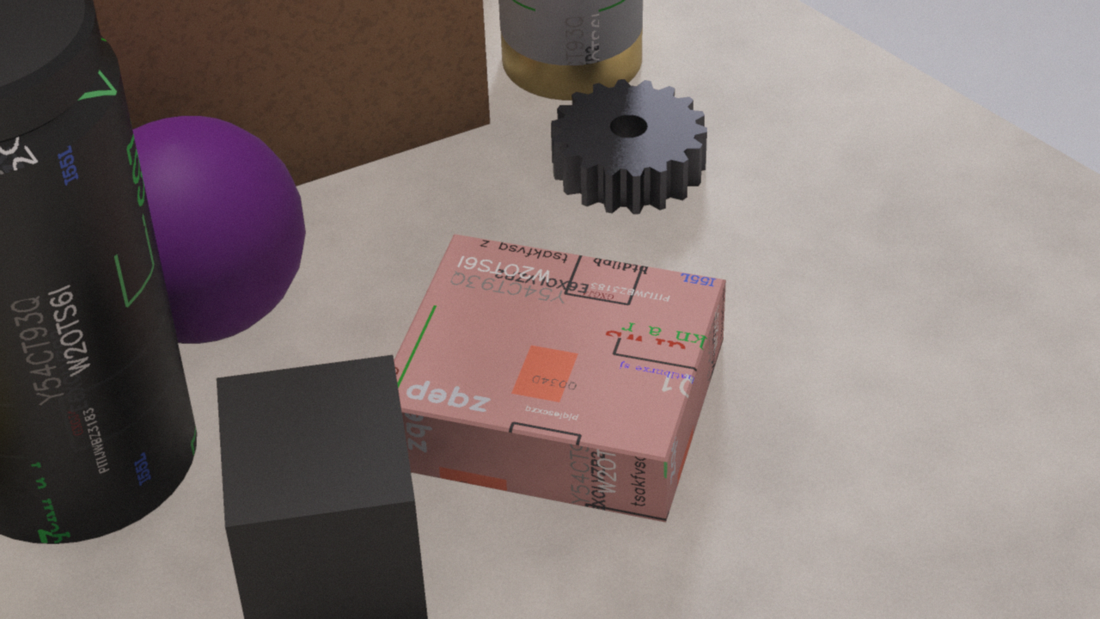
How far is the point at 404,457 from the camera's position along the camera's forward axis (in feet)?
1.65

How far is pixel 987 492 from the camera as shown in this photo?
563 millimetres

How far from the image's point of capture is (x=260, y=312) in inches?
23.36

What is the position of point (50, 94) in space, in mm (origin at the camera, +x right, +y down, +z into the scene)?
(-114, -49, 463)

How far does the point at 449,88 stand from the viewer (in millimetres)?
671

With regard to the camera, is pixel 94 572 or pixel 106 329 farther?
pixel 94 572

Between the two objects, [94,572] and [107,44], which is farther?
[94,572]

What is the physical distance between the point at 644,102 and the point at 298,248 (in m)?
0.14

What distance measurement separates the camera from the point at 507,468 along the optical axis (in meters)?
0.56

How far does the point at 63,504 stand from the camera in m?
0.54

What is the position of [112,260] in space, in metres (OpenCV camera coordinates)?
(-0.108, -0.012, 0.500)

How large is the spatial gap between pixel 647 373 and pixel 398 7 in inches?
6.17

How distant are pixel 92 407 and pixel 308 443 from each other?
0.193ft

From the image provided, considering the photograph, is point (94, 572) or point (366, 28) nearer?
point (94, 572)

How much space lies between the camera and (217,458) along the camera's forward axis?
1.902 ft

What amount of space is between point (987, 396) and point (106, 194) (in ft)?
0.86

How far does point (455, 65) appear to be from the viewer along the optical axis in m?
0.67

